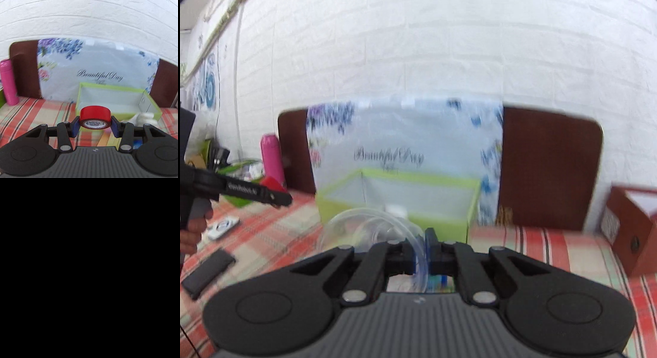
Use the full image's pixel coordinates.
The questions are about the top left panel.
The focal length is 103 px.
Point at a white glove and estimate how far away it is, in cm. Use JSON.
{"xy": [145, 117], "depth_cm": 23.2}
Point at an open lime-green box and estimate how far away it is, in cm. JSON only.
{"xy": [116, 89], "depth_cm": 39.4}
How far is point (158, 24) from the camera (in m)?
0.287
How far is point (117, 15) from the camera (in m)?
0.279
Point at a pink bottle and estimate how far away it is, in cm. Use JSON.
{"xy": [8, 82], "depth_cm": 29.1}
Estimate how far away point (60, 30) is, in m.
0.298
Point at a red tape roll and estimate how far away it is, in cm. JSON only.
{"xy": [95, 118], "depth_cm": 12.2}
